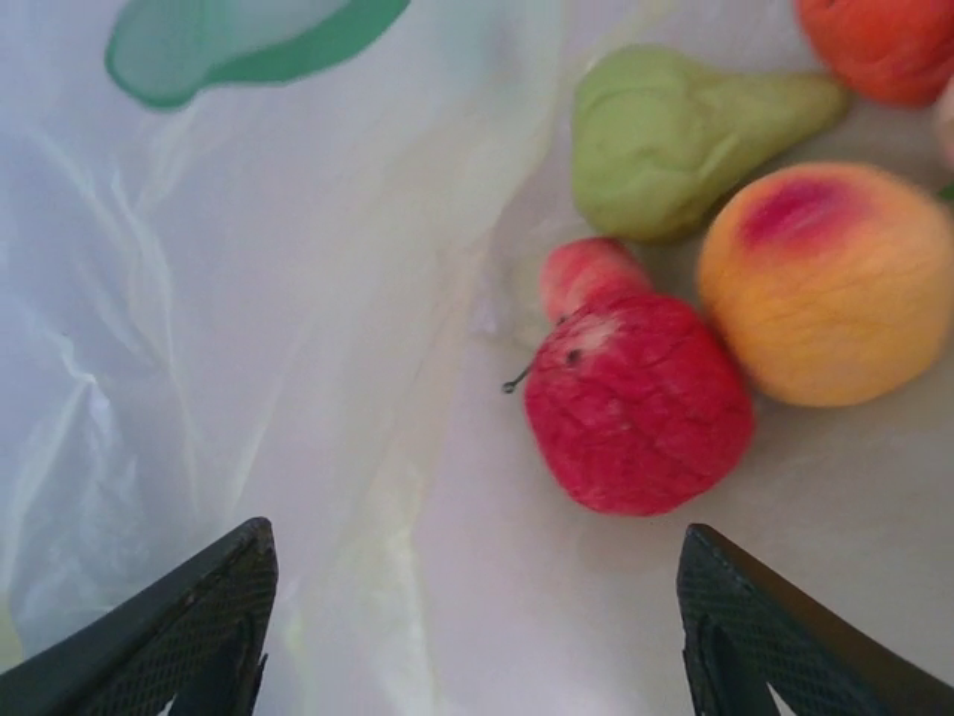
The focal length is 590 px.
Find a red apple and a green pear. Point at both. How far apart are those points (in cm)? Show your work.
Red apple: pixel (640, 403), depth ≈ 16.2 cm
Green pear: pixel (670, 134), depth ≈ 18.1 cm
Difference across the image ≈ 8.3 cm
Depth difference = 18.1 - 16.2 = 1.9 cm
Distance = √(difference across the image² + depth difference²) = √(8.3² + 1.9²) = 8.5 cm
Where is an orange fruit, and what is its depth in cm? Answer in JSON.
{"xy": [880, 36], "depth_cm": 16.5}
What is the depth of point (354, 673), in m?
0.26
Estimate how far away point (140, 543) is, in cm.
33.9
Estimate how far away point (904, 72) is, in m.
0.17
